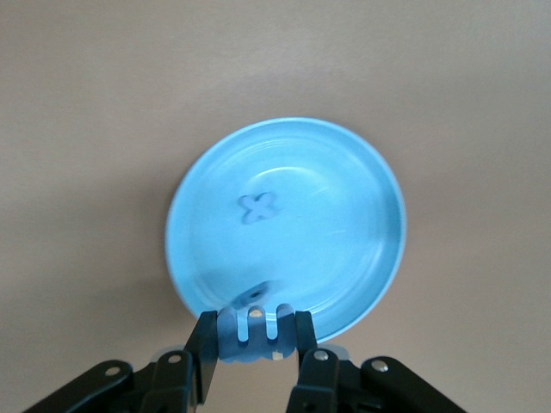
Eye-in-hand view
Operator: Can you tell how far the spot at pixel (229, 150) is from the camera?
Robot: Maybe 25.6 centimetres.
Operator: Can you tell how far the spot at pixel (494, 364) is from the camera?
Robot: Maybe 37.1 centimetres.
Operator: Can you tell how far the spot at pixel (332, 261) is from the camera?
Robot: Maybe 30.4 centimetres.
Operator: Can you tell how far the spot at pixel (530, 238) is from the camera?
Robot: Maybe 34.3 centimetres.
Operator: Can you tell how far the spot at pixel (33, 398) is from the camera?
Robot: Maybe 28.5 centimetres.
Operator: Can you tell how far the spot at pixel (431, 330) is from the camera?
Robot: Maybe 34.5 centimetres.
